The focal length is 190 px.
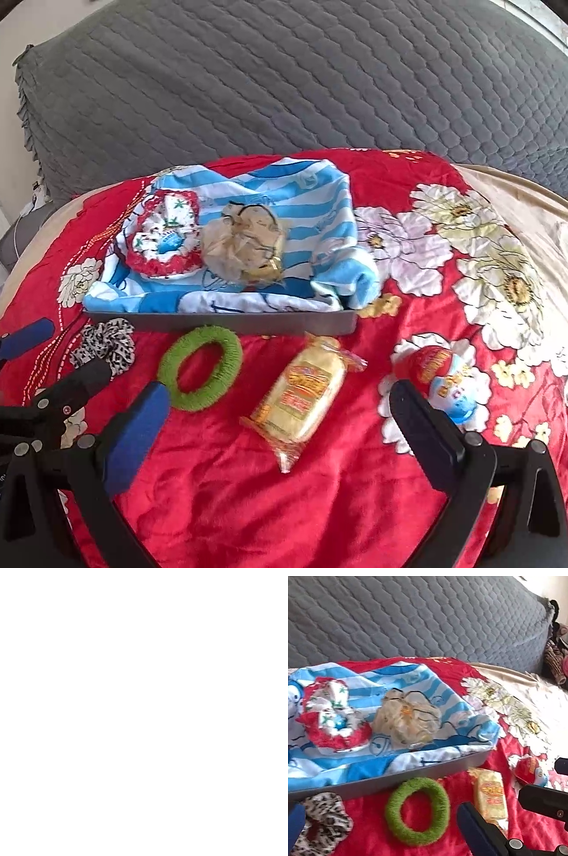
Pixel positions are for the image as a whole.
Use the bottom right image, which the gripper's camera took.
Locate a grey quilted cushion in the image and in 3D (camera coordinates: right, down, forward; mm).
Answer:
(339, 606), at (-233, -336, 463)

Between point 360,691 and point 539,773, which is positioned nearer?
point 539,773

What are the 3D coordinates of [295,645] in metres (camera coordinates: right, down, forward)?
(-0.358, -0.222, 0.436)

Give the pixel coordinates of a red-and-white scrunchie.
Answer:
(332, 722)

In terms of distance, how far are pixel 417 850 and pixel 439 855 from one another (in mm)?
25

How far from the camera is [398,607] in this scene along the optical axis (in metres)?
0.568

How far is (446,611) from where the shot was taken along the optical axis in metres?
0.673

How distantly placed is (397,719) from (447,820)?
13.6 cm

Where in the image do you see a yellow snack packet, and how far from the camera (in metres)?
[491,796], 0.216 metres

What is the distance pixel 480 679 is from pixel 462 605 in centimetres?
37.8

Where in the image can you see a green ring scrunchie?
(417, 811)

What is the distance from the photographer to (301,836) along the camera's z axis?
0.117m

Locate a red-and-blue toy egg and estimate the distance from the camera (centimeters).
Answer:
(530, 771), 26.0 centimeters

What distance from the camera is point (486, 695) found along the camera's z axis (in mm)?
473

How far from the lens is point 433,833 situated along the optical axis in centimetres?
17.2

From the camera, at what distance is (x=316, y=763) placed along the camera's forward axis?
21.3 centimetres

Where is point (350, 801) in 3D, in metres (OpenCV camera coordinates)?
(-0.087, 0.098, 0.195)

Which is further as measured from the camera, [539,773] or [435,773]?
[539,773]

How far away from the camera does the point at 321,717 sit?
194 millimetres

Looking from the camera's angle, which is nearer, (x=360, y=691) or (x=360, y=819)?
(x=360, y=819)

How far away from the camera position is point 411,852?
0.159 meters

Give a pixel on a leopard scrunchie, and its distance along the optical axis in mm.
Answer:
(323, 826), 147 mm

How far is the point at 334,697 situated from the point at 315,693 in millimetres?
32
